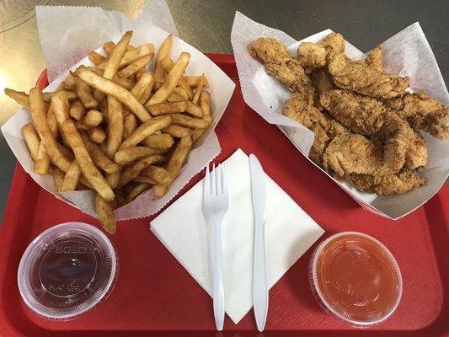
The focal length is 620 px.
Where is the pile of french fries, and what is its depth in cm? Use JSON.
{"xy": [118, 124], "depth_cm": 54.0}
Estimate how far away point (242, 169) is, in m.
0.584
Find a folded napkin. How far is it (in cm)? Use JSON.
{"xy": [236, 235], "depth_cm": 55.4}
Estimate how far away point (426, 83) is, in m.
0.608
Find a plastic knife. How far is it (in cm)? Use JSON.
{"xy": [258, 242], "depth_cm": 54.6}
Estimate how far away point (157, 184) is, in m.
0.532
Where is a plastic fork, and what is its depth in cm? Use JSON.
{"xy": [215, 218], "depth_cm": 55.5}
